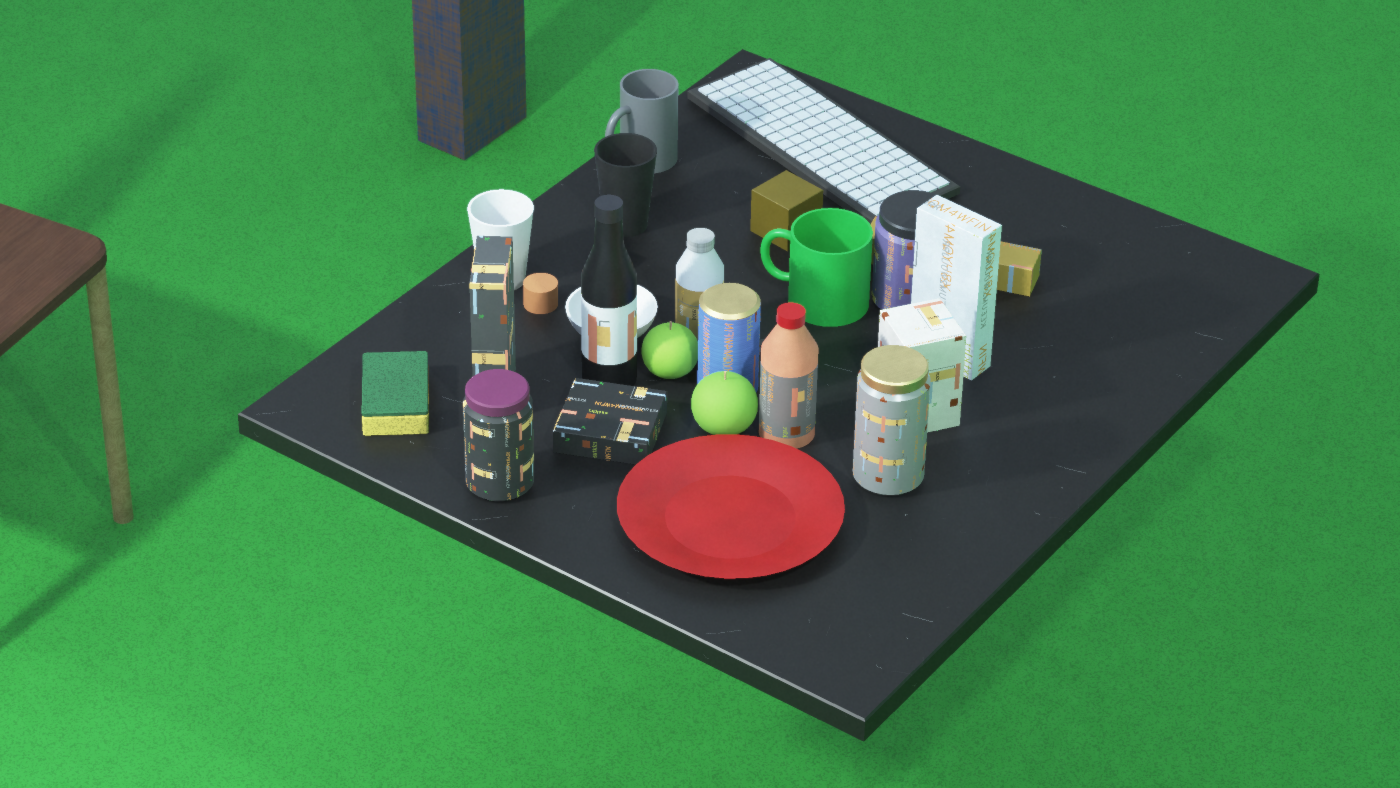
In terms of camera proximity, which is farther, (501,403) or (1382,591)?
(1382,591)

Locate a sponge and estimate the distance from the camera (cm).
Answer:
[395,393], 364.6 cm

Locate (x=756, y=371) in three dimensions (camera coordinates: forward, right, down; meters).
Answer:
(3.681, 0.061, -0.024)

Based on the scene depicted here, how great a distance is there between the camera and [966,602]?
3435 mm

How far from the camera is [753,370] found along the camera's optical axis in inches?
144.60

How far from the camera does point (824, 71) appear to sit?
572.0 centimetres

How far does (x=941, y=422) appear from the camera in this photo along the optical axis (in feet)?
11.988

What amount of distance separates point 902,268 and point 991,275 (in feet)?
0.460

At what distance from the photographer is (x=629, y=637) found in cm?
457.3

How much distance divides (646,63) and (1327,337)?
4.213 feet

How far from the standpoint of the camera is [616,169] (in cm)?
387.4

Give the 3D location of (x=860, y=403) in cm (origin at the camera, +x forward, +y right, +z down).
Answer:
(351.7, 16.6, 1.0)

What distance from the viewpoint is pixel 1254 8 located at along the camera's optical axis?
590.3 centimetres

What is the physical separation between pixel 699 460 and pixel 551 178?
1918 mm

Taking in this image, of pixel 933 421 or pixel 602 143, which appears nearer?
pixel 933 421

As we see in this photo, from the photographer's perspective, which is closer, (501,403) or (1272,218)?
(501,403)

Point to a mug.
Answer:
(650, 112)

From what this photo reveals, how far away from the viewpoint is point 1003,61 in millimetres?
5754

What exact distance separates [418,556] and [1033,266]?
1207 millimetres
